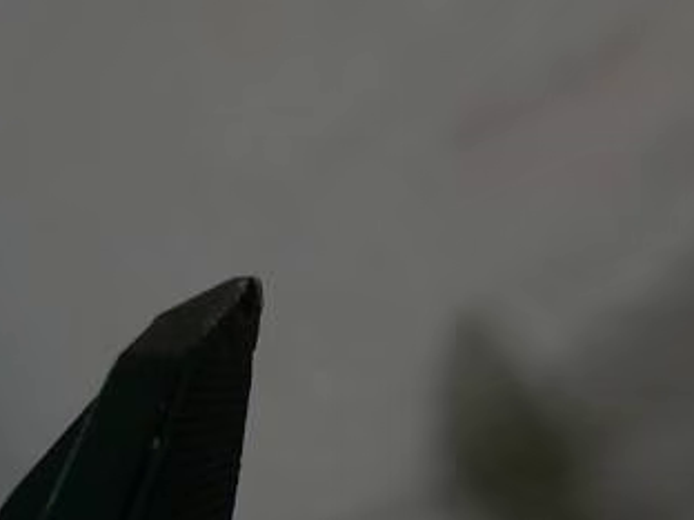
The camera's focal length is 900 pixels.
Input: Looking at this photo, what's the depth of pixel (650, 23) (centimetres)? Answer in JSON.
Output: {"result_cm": 16.2}
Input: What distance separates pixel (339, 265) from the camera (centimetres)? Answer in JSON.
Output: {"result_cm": 17.4}
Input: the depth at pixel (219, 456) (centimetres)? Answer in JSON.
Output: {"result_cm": 9.4}
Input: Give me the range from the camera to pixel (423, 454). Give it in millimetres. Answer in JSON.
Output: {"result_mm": 159}
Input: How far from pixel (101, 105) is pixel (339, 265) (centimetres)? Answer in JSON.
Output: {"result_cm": 8.3}
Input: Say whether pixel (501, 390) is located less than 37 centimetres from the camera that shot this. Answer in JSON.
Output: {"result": true}
